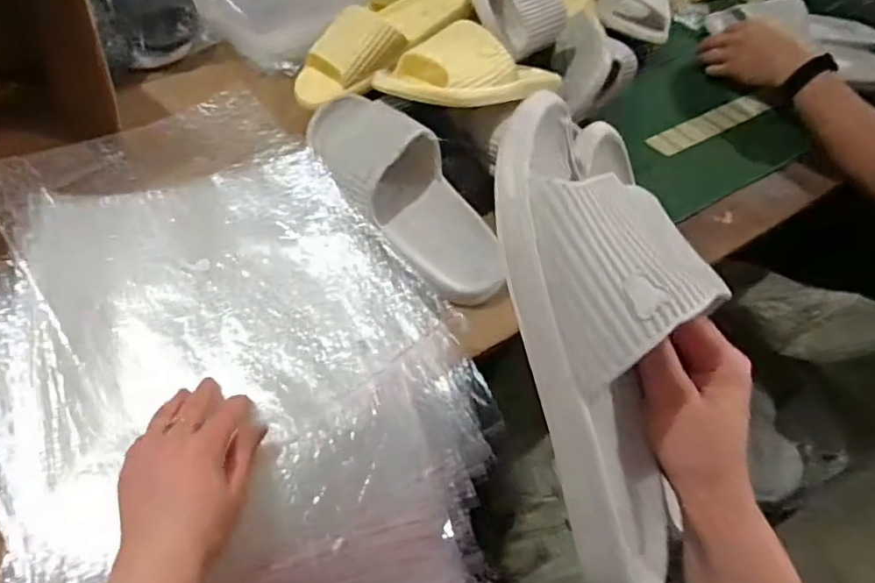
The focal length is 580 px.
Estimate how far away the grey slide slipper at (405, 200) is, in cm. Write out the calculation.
Edge pixels: (337, 99), (489, 300)
Real size across the view ≈ 26.1 cm
Size in pixels = √((489 − 337)² + (300 − 99)²) = 252 px
Distance from the camera = focal length × real size ÷ size in pixels = 580 × 26.1 ÷ 252 = 60.1 cm
